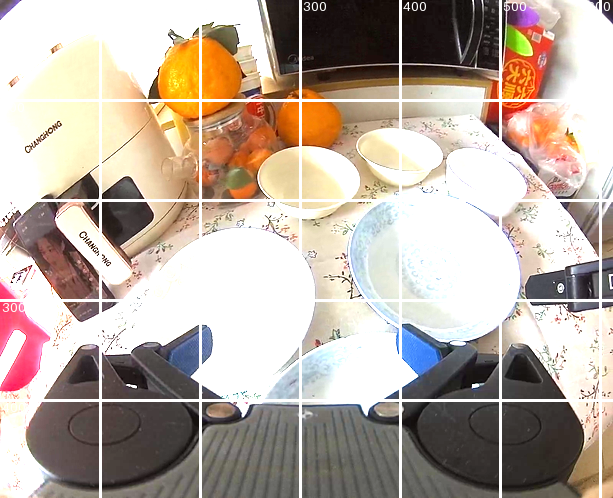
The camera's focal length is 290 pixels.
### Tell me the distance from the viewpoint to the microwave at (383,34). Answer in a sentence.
Seen from the camera, the microwave at (383,34) lies at a depth of 331 millimeters.

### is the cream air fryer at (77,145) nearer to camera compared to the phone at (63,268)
Yes.

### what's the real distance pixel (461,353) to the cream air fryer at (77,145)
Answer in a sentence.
The Euclidean distance from pixel (461,353) to the cream air fryer at (77,145) measures 349 millimeters.

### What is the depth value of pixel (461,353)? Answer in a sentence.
From where the picture was taken, pixel (461,353) is about 85 millimeters away.

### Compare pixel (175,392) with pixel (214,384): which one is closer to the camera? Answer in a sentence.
Of the two, pixel (175,392) and pixel (214,384), the one nearest the camera is pixel (175,392).

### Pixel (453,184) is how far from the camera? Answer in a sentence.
The camera sees pixel (453,184) at a depth of 288 millimeters.

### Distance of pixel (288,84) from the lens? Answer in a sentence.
The distance from the camera to pixel (288,84) is 442 millimeters.

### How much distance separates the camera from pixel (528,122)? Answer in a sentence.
The z-distance from the camera to pixel (528,122) is 504 millimeters.

